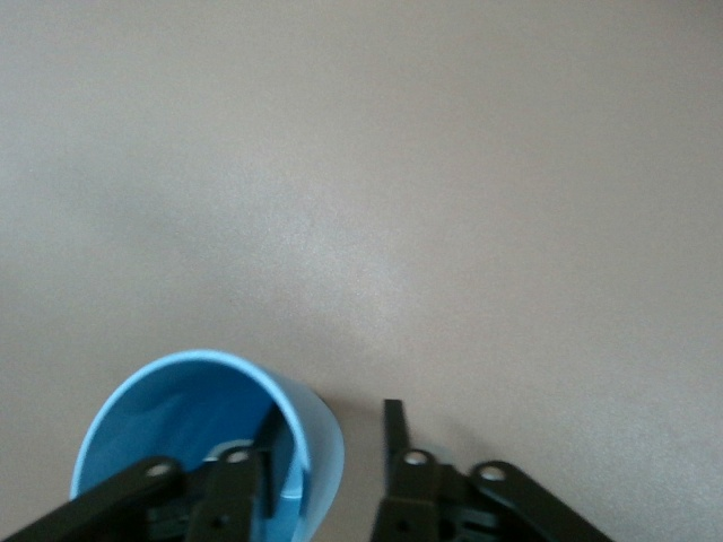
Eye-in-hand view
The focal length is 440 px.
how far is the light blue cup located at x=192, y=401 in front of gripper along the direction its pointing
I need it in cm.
1

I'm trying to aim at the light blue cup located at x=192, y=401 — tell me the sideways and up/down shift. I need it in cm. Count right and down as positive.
-6, -1

